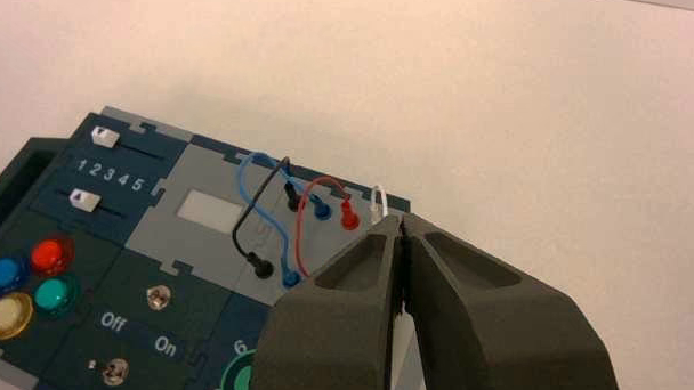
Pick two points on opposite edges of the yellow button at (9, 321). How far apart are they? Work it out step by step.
Real size ≈ 3.0 cm
Endpoints: (9, 294), (9, 338)
Size in pixels = 338 - 294 = 44 px
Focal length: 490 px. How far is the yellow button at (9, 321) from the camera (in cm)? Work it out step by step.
Depth = focal length · real size / size in pixels = 490 · 3.0 / 44 = 33.4 cm
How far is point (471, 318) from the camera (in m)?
0.077
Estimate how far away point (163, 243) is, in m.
0.371
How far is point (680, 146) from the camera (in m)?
0.454
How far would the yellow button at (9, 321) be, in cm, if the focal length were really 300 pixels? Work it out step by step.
Depth = focal length · real size / size in pixels = 300 · 3.0 / 44 = 20.5 cm
